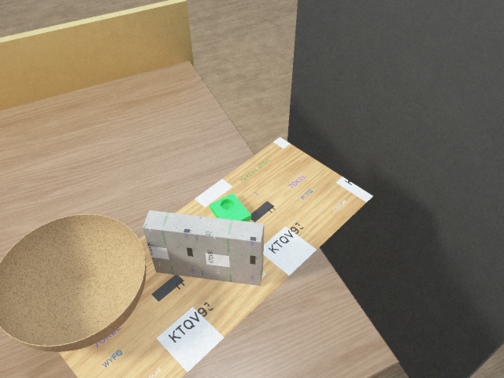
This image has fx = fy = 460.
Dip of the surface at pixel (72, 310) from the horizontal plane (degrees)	0
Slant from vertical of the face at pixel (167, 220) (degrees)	90
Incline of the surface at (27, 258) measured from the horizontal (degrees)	67
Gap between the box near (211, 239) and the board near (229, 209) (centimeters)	6.5
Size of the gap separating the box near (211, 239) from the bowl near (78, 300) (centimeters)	0.9
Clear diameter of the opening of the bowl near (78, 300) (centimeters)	21.0
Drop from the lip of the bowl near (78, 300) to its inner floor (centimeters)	9.3
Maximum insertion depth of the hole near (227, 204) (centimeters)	1.1
